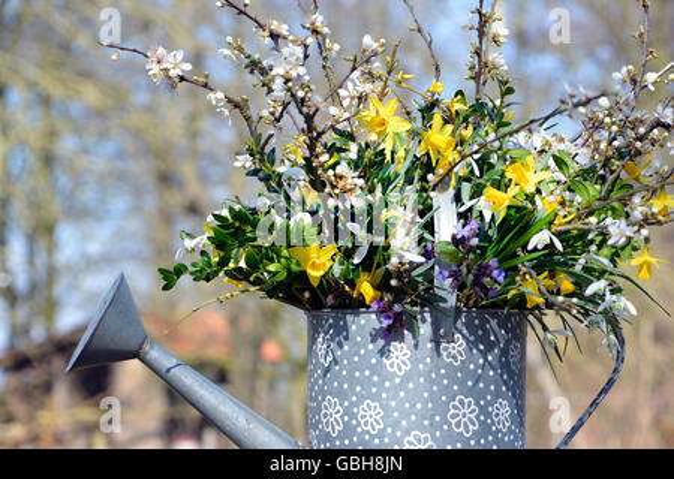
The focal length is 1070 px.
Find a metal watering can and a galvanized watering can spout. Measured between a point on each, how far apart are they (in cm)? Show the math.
Metal watering can: at (354, 391), depth ≈ 87.1 cm
Galvanized watering can spout: at (180, 376), depth ≈ 87.1 cm
Offset across the image ≈ 14.2 cm
Depth offset = 87.1 − 87.1 = 0.0 cm
Distance = √(offset across the image² + depth offset²) = √(14.2² + 0.0²) = 14.2 cm
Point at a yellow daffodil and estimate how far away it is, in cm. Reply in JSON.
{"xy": [384, 121], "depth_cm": 89.0}
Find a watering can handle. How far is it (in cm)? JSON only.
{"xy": [599, 395], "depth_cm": 90.1}
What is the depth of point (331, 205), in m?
0.853
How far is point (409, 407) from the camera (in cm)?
85.5
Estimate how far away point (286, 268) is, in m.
0.863
